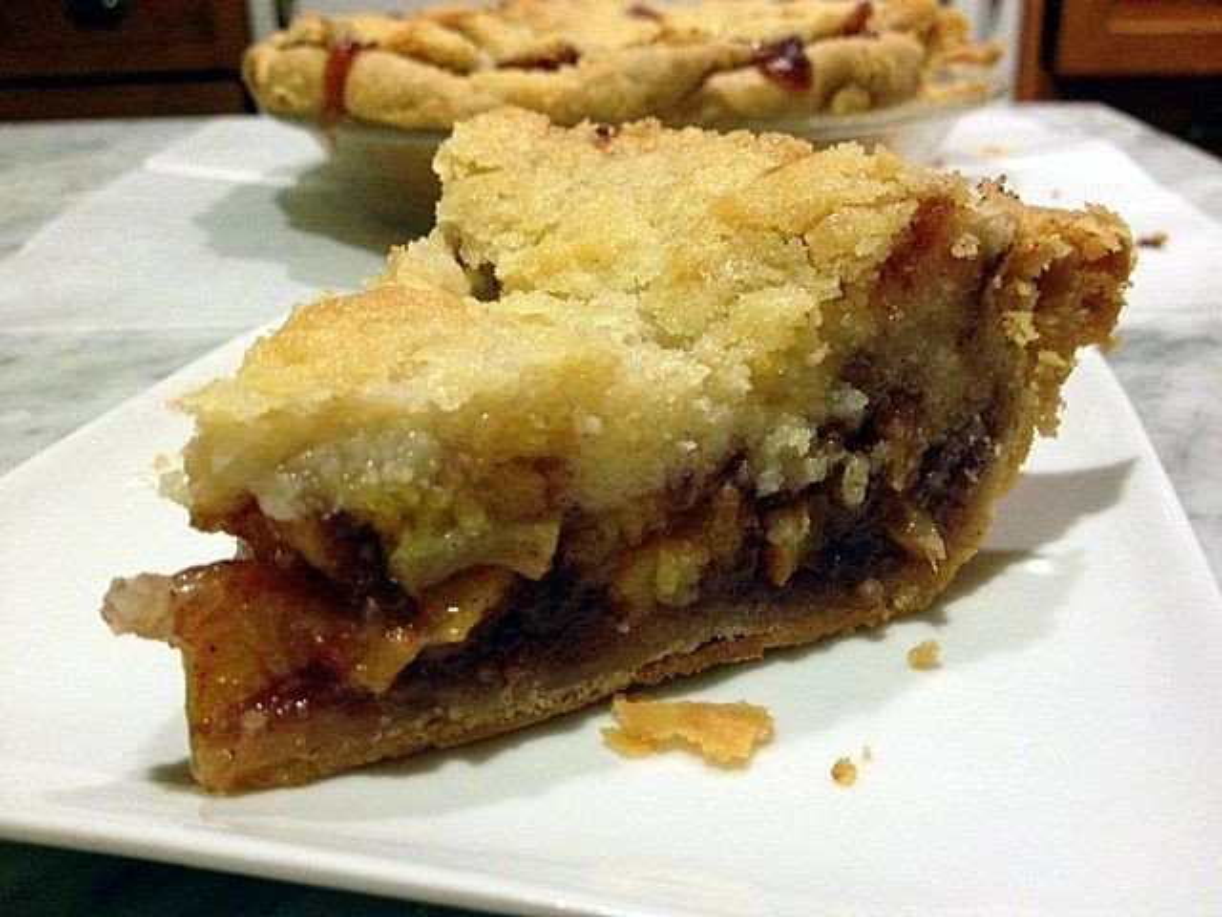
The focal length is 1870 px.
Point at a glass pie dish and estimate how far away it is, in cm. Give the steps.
Location: (417, 186)
Edge pixels: (337, 169), (1001, 94)
Size in pixels = √((1001 - 337)² + (169 - 94)²) = 668 px
Actual size ≈ 21.0 cm
Depth = focal length · actual size / size in pixels = 1870 · 21.0 / 668 = 58.8 cm
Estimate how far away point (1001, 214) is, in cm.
36.9
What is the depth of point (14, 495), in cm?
38.4
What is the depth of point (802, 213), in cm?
36.6
